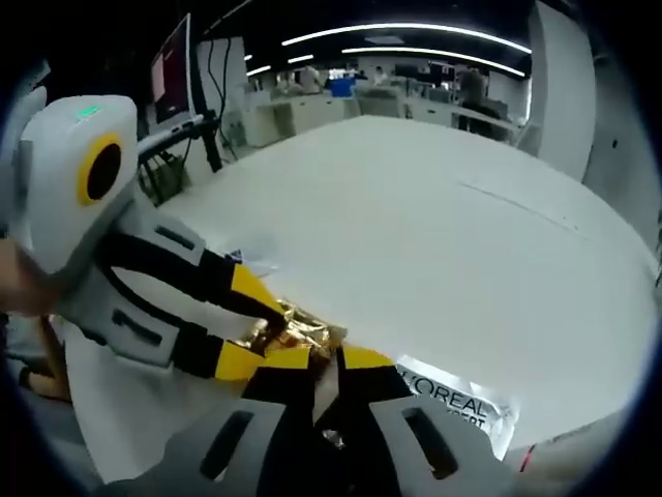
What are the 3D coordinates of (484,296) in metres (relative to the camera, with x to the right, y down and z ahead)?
(0.129, 0.039, 0.144)

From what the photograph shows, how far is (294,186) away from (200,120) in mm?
260

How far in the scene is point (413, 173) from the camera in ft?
1.054

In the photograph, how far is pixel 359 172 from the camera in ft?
1.082

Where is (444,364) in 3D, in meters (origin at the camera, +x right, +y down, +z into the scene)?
(0.075, 0.074, 0.112)

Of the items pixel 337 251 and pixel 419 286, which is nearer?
pixel 419 286

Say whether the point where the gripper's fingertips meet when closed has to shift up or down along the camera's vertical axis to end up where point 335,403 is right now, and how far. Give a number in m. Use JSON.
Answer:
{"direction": "down", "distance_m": 0.032}

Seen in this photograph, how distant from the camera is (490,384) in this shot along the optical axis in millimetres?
91

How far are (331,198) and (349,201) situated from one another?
0.94 inches

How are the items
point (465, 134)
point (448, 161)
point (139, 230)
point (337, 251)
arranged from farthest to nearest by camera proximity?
point (465, 134) > point (448, 161) > point (337, 251) > point (139, 230)

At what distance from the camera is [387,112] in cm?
147.4

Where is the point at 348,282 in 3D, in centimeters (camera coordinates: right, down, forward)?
(1.6, 2.6, 17.2)

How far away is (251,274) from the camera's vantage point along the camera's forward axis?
138mm

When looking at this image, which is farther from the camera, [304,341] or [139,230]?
[304,341]

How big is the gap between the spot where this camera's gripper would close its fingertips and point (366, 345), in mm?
16

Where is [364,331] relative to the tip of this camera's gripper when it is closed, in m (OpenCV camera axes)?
(0.014, 0.000, 0.011)

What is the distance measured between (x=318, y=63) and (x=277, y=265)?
528.9 centimetres

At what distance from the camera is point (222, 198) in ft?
1.029

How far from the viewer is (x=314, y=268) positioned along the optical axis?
18.7 cm

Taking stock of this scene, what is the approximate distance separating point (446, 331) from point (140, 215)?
0.210 meters

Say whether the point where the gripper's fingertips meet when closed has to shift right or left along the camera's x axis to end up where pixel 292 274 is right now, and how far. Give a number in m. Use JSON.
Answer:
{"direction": "left", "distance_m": 0.041}

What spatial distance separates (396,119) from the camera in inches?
29.11

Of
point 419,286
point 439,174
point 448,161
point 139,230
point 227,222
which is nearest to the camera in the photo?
point 139,230

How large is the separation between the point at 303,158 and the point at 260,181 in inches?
4.42

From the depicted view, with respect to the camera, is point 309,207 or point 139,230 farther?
point 309,207

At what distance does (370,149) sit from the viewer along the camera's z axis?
0.421 meters

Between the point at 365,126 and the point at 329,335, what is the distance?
675mm
